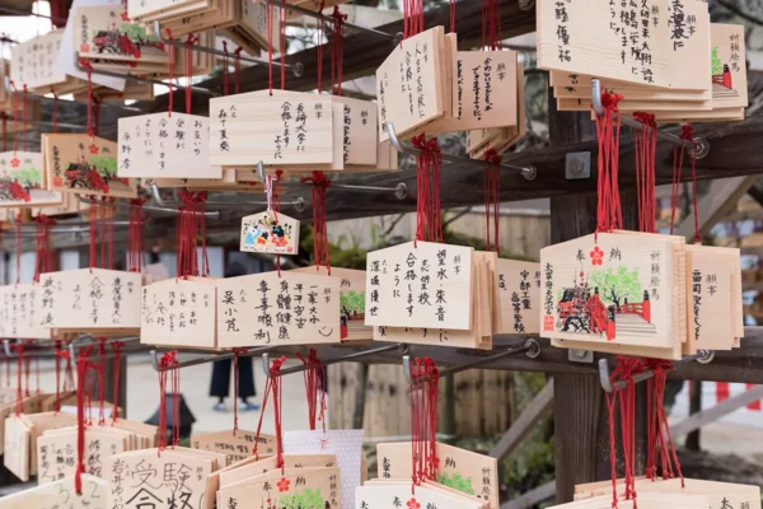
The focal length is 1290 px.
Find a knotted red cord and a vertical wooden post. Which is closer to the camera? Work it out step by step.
Knotted red cord: at (82, 415), depth ≈ 169.5 cm
Vertical wooden post: at (576, 387), depth ≈ 153.5 cm
Comparison: 153.5 < 169.5
Answer: vertical wooden post
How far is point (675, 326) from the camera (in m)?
1.10
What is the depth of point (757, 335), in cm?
137.5
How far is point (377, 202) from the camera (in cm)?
175.8
